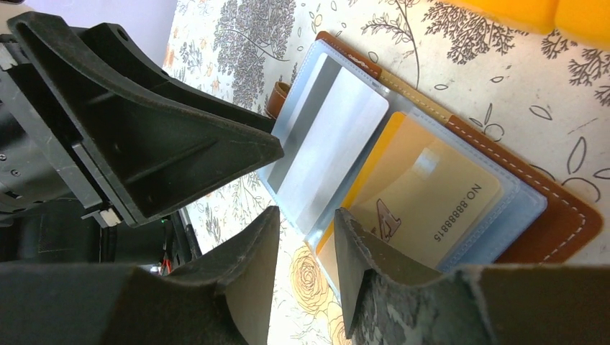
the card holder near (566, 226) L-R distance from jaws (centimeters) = right 7.7
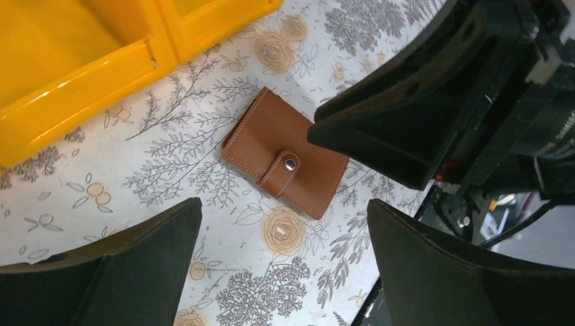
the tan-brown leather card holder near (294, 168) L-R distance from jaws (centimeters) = right 0.7
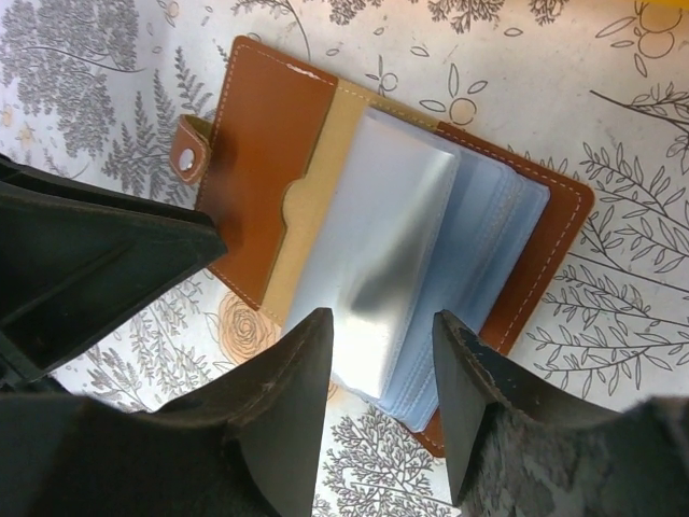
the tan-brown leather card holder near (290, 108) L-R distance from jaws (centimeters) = left 3.7
